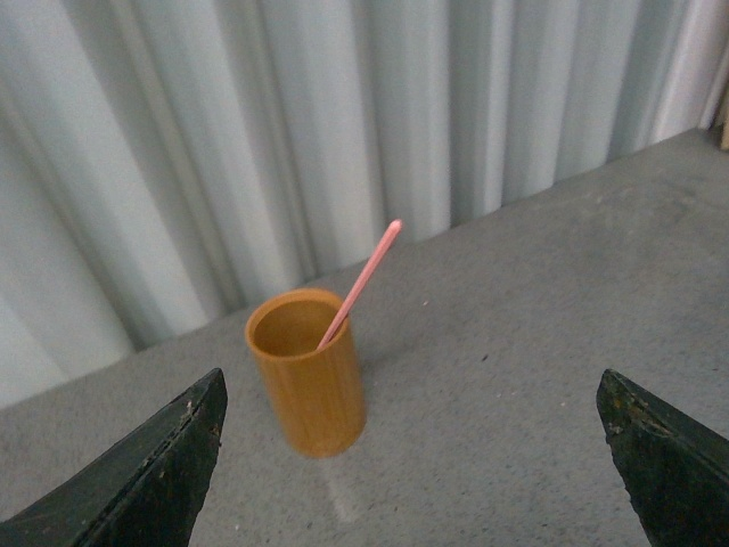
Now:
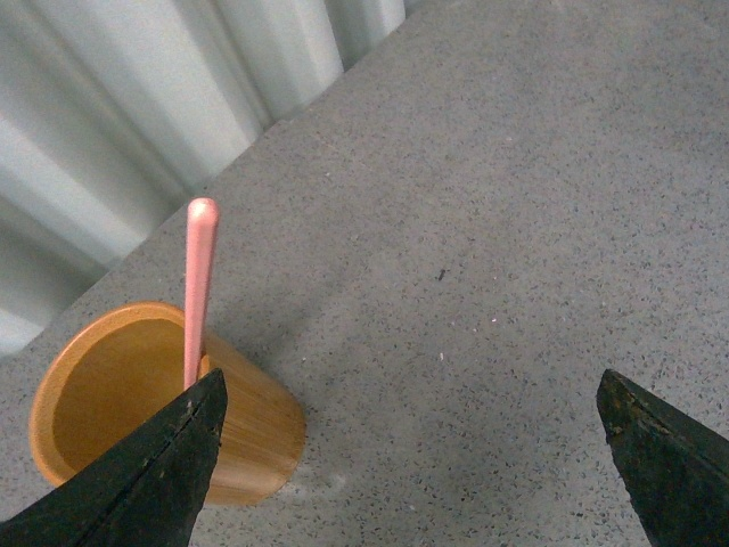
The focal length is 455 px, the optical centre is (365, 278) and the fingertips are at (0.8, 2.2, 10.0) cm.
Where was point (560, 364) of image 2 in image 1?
[554, 430]
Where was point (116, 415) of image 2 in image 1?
[273, 352]
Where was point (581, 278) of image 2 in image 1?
[582, 384]
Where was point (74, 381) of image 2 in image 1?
[264, 321]
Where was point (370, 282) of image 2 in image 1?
[434, 350]
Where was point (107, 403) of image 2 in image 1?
[271, 344]
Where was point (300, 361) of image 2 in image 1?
[373, 384]
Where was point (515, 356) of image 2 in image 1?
[523, 417]
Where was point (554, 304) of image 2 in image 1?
[559, 394]
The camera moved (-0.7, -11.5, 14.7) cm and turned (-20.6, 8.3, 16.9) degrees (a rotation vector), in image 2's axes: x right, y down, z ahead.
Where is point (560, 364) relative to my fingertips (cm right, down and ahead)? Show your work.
In image 1: (554, 430)
Lens distortion: small
Without the rotation = (554, 430) rotated by (20.6, -8.3, -16.9) degrees = (486, 213)
Parallax in y = 213 - 364 = -151 px
Pixels from centre = 213 - 278 = -65 px
Depth = (focal length * move down - pixels from centre * move ahead) / parallax = (455 * (-11.5) - (-65) * 14.7) / (-151) = (-5232.5 - (-955.5)) / (-151) = -4277 / (-151) = 28.3 cm
Right of the camera ~ 12.3 cm
Down from the camera ~ 5.3 cm
Offset = (right, down, depth) - fingertips = (12.3, 5.3, 28.3) - (0.8, 2.2, 10.0) = (11.5, 3.1, 18.3) cm
Between the fingers? no
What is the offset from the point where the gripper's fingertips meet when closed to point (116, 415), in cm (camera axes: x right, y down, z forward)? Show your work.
In image 1: (273, 352)
Lens distortion: small
Without the rotation = (273, 352) rotated by (20.6, -8.3, -16.9) degrees = (205, 223)
Parallax in y = 223 - 415 = -192 px
Pixels from centre = 223 - 278 = -55 px
Depth = (focal length * move down - pixels from centre * move ahead) / parallax = (455 * (-11.5) - (-55) * 14.7) / (-192) = (-5232.5 - (-808.5)) / (-192) = -4424 / (-192) = 23.0 cm
Right of the camera = (x - centre x) * depth / focal length = (116 - 365) * 23.0 / 455 = -12.6 cm
Down from the camera = (y - centre y) * depth / focal length = (415 - 278) * 23.0 / 455 = 6.9 cm
Offset = (right, down, depth) - fingertips = (-12.6, 6.9, 23.0) - (0.8, 2.2, 10.0) = (-13.4, 4.7, 13.0) cm
Between the fingers? no
